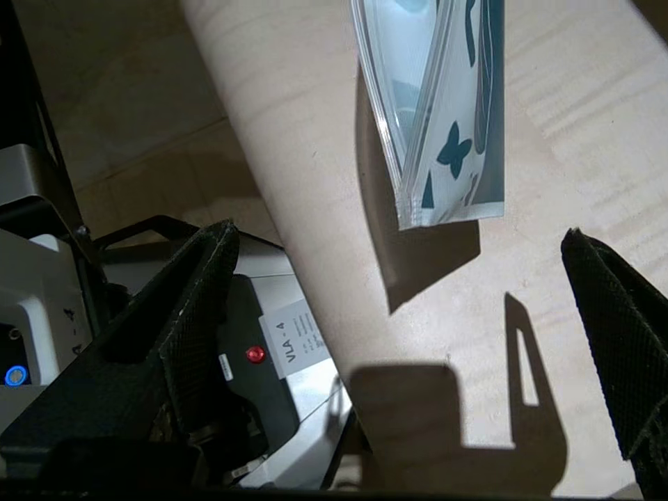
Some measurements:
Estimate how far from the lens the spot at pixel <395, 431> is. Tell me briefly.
The distance between the lens and the spot at pixel <395, 431> is 18.2cm.
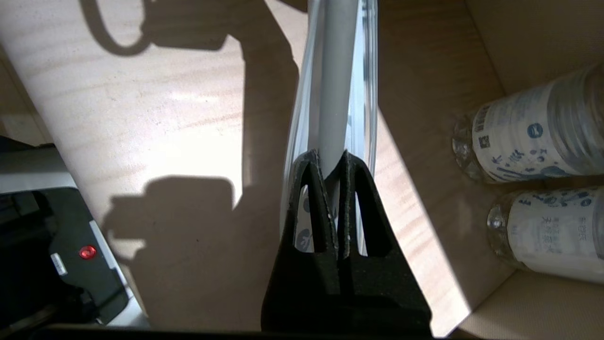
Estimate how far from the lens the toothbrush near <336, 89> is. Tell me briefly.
The distance between the lens and the toothbrush near <336, 89> is 10.3cm.
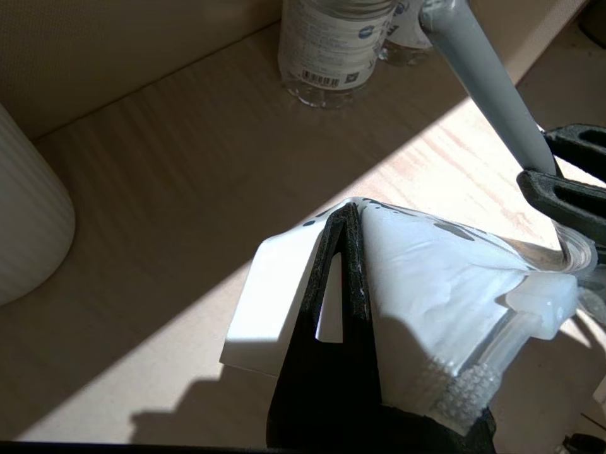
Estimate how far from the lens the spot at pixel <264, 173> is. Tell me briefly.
The distance between the lens and the spot at pixel <264, 173> is 27.7cm.
